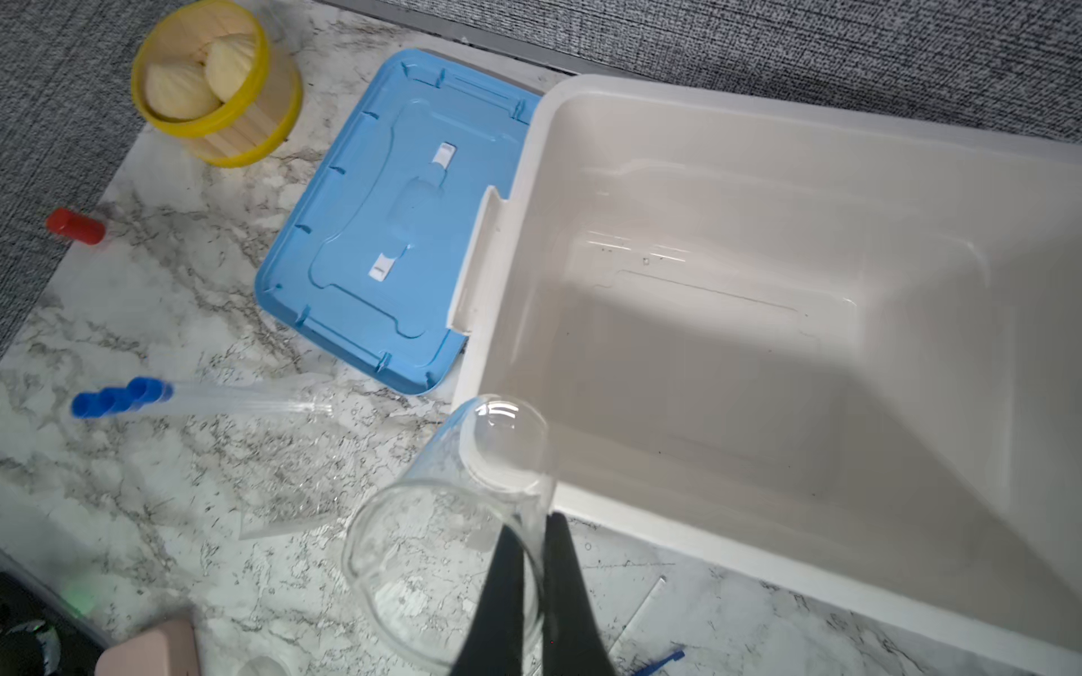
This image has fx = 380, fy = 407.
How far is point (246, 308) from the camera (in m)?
0.43
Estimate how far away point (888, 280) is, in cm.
30.7
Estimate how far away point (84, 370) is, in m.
0.44
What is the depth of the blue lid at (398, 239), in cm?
40.1
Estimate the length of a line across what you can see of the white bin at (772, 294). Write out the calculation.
Actual size ~ 23.6 cm
Opposite edges: (754, 575), (822, 108)
Apparent size = sqrt((822 - 754)**2 + (575 - 108)**2) = 472 px
